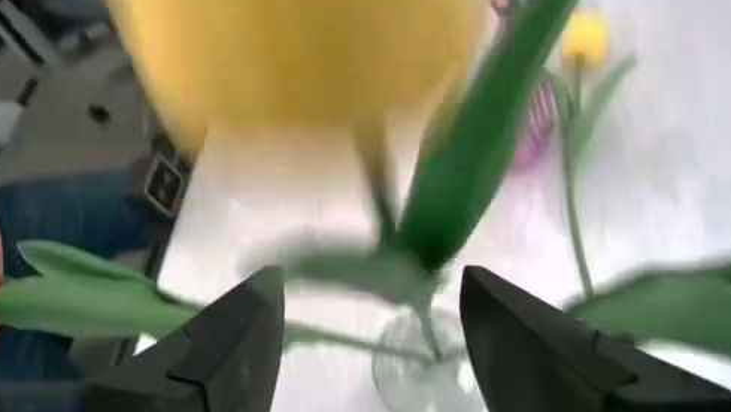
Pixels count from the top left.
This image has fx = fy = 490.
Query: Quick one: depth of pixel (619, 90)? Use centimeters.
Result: Approximately 43.6 cm.
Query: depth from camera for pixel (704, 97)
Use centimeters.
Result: 41.6 cm.
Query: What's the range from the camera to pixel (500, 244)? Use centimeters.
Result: Roughly 38.0 cm.
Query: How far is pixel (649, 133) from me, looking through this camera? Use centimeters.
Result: I'd estimate 40.7 cm.
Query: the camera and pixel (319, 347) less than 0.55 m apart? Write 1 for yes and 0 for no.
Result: 1
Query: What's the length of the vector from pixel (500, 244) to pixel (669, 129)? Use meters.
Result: Roughly 0.170 m in a straight line.
